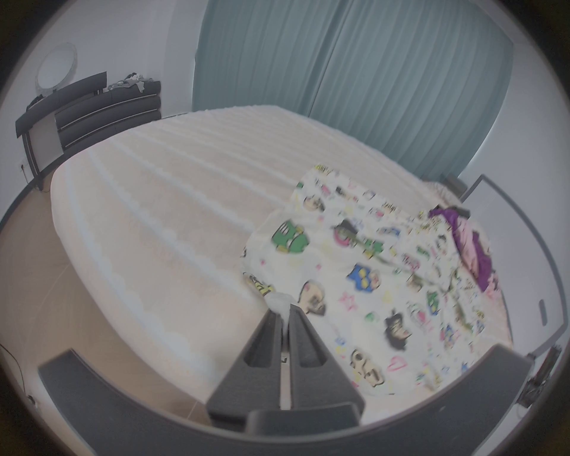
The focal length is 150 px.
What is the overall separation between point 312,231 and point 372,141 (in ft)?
5.045

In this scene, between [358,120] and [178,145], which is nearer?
[178,145]

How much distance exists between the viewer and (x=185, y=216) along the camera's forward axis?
0.584 ft

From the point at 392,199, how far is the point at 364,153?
0.473 meters

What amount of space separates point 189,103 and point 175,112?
0.224 metres

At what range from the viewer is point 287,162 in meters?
0.362

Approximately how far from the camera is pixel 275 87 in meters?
1.167

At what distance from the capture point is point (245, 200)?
9.10 inches

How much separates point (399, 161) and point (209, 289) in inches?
70.90

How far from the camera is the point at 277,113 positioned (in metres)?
0.842

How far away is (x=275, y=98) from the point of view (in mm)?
1240

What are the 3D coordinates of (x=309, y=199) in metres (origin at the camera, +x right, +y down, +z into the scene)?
(0.045, -0.052, 0.277)

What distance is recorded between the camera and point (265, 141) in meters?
0.424

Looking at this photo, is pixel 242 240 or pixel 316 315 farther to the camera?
pixel 242 240

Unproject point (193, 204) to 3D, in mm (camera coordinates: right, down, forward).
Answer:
(-128, -33, 196)

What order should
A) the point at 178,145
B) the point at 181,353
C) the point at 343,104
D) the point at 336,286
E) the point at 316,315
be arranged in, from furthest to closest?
1. the point at 343,104
2. the point at 178,145
3. the point at 336,286
4. the point at 316,315
5. the point at 181,353

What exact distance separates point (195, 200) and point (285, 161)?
0.797 ft

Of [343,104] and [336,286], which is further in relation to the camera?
[343,104]

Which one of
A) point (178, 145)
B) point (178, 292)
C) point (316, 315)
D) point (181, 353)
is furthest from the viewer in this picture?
point (178, 145)

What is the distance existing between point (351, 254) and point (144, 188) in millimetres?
335

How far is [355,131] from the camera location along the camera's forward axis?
1.231m

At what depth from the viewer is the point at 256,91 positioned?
1233 millimetres

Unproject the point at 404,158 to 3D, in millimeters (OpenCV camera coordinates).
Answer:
(1188, -691, 1200)
